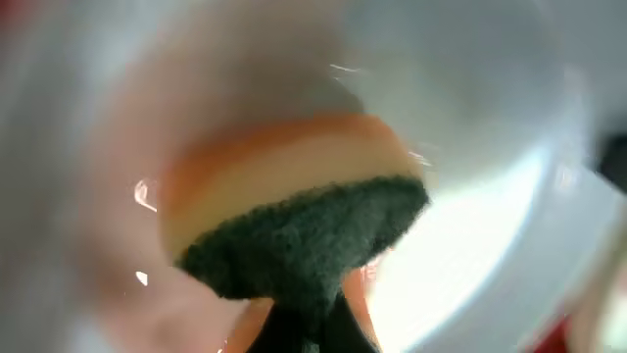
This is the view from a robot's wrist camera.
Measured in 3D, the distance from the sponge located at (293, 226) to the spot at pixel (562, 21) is ten centimetres.
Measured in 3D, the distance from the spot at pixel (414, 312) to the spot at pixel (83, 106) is thirteen centimetres.
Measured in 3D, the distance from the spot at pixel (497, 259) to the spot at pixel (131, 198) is fourteen centimetres.
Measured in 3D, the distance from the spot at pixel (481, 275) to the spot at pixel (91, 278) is fourteen centimetres.
